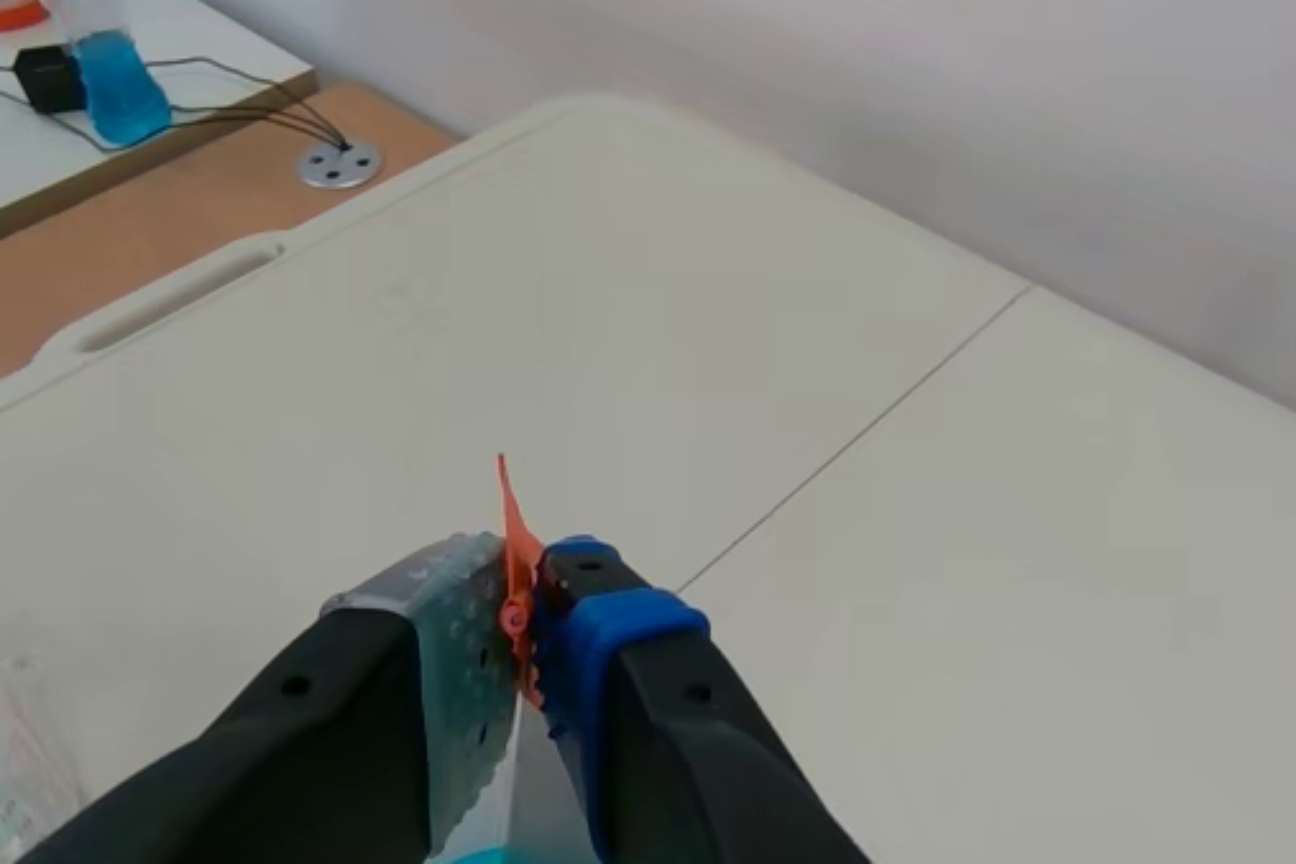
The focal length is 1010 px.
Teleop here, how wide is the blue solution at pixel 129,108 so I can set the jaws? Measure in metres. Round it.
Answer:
0.06 meters
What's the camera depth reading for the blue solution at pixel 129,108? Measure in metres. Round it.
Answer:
0.87 meters
